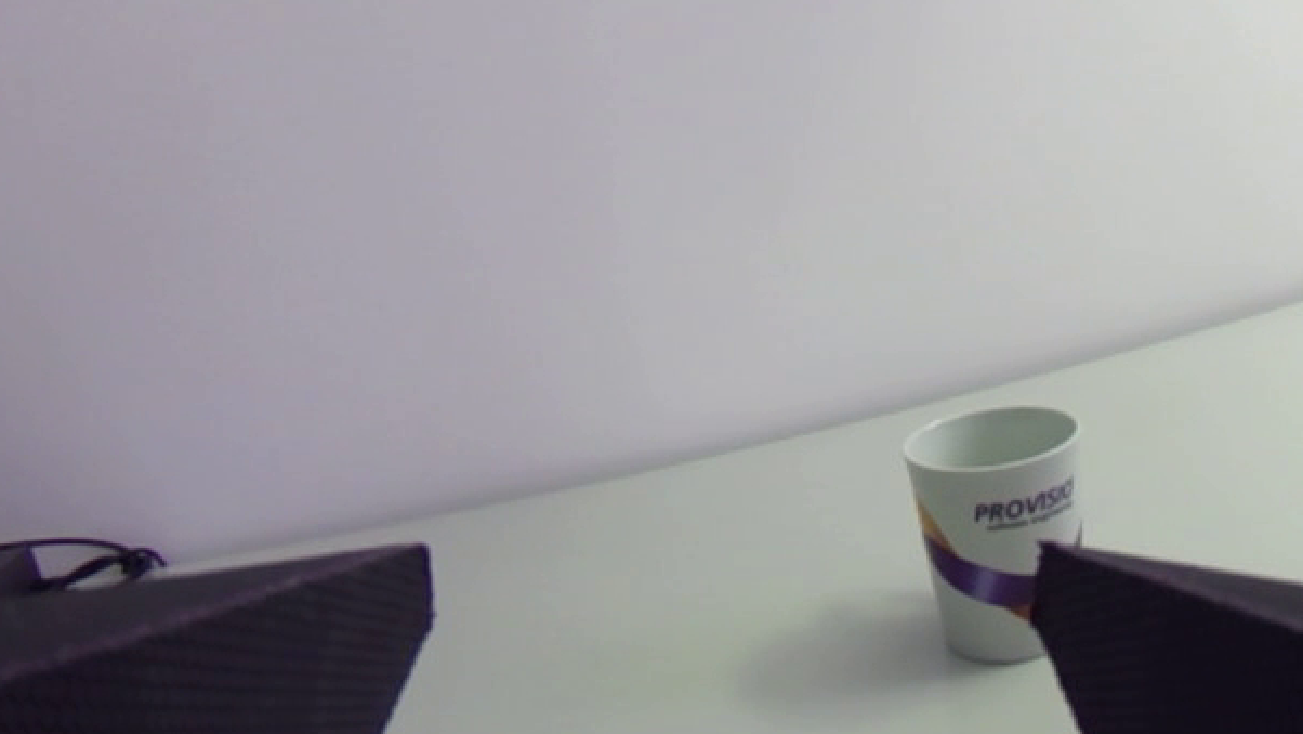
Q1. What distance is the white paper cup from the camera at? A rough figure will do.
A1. Around 399 mm

